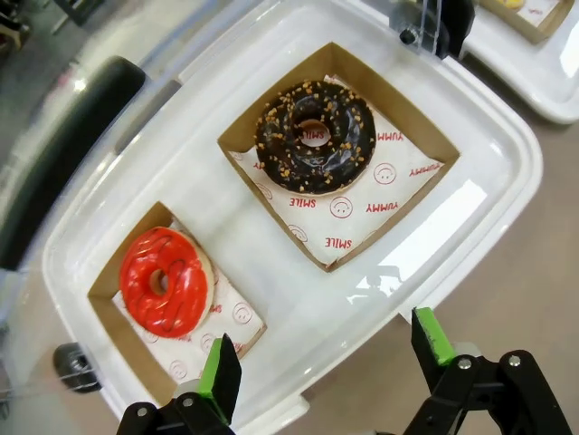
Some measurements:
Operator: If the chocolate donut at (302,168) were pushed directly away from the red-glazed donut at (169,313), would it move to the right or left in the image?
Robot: right
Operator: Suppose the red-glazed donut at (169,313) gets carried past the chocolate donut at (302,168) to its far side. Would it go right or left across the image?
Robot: right
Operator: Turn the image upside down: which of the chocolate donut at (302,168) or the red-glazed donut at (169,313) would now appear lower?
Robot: the chocolate donut
